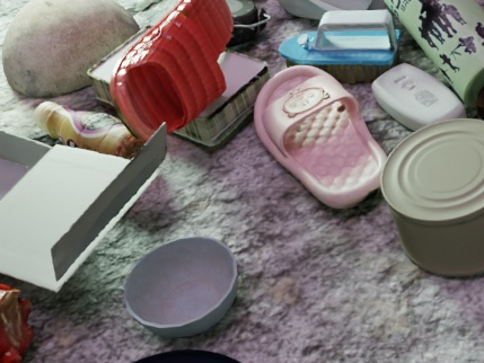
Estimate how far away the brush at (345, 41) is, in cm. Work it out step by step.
Opposite edges: (279, 48), (398, 45)
True size parallel to the image plane ≈ 13.1 cm
Size in pixels = sqrt((398 - 279)^2 + (48 - 45)^2) = 119 px
Focal length ≈ 1040 px
Distance from the camera = focal length * true size / size in pixels = 1040 * 13.1 / 119 = 114.5 cm
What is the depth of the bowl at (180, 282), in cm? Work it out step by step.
Opposite edges: (124, 286), (237, 286)
True size parallel to the image plane ≈ 10.3 cm
Size in pixels = 237 - 124 = 113 px
Distance from the camera = focal length * true size / size in pixels = 1040 * 10.3 / 113 = 94.8 cm
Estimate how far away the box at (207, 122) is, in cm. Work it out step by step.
Opposite edges: (109, 53), (250, 116)
True size parallel to the image plane ≈ 17.6 cm
Size in pixels = sqrt((250 - 109)^2 + (116 - 53)^2) = 154 px
Distance from the camera = focal length * true size / size in pixels = 1040 * 17.6 / 154 = 118.9 cm
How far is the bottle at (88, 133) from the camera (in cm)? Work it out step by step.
Opposite edges: (35, 117), (142, 142)
True size parallel to the image plane ≈ 12.0 cm
Size in pixels = sqrt((142 - 35)^2 + (142 - 117)^2) = 110 px
Distance from the camera = focal length * true size / size in pixels = 1040 * 12.0 / 110 = 113.5 cm
